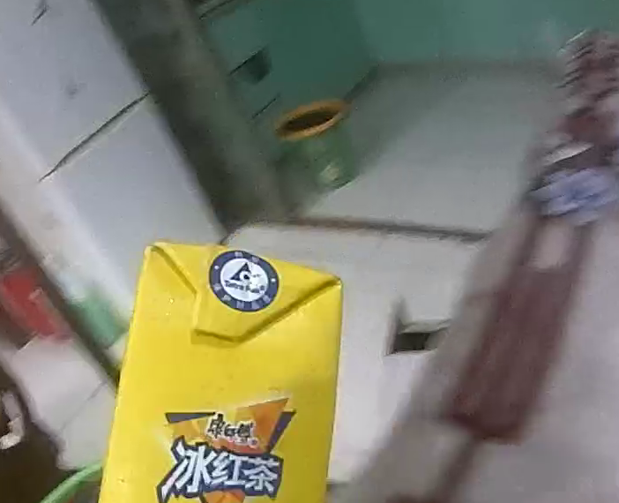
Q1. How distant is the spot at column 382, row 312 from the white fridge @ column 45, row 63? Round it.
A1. 4 ft.

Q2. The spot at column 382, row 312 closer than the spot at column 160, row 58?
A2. Yes.

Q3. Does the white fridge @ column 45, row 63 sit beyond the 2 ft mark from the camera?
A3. Yes.

